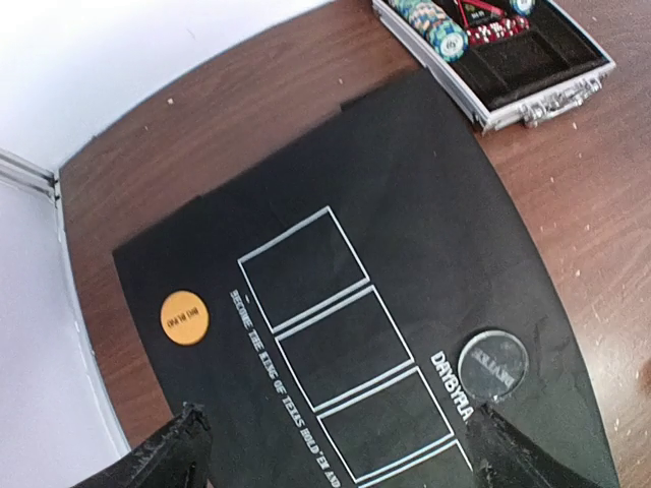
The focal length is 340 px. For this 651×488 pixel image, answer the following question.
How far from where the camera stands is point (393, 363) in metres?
0.269

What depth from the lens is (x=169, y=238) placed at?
31.2 centimetres

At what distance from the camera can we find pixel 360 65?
326 mm

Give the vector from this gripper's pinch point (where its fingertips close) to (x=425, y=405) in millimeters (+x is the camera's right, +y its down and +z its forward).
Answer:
(74, 73, 166)

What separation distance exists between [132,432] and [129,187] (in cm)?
27.1

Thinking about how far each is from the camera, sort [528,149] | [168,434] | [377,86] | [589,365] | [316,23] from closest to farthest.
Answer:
[168,434] < [589,365] < [528,149] < [377,86] < [316,23]

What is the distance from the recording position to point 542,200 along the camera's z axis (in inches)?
10.97

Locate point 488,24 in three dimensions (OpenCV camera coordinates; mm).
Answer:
(173, -258, 299)

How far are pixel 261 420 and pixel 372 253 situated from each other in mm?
175

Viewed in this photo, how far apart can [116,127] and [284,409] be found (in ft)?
1.283

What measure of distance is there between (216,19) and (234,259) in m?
0.280

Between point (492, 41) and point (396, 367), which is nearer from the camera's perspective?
point (396, 367)

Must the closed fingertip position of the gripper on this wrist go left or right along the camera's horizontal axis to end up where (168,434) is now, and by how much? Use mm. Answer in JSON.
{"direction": "left", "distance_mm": 43}

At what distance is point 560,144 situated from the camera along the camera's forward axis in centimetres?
28.5

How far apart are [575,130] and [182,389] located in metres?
0.476

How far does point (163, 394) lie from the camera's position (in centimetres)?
29.0

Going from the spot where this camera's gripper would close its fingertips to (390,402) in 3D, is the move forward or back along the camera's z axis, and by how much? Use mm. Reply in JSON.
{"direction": "forward", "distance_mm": 170}

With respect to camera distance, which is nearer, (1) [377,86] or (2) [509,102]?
(2) [509,102]

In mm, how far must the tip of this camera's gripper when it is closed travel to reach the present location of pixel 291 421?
203

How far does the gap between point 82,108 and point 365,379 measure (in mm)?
448

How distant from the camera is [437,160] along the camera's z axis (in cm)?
28.2

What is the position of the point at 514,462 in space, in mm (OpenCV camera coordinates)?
(42, 49, 62)

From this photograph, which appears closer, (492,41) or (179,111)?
(492,41)

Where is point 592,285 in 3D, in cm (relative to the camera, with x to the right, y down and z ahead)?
(24.2, 2.9, 25.9)

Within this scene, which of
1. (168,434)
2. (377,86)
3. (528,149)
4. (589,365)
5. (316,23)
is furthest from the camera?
(316,23)

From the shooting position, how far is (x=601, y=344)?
24.8 cm

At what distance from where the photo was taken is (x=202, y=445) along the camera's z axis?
8.7cm
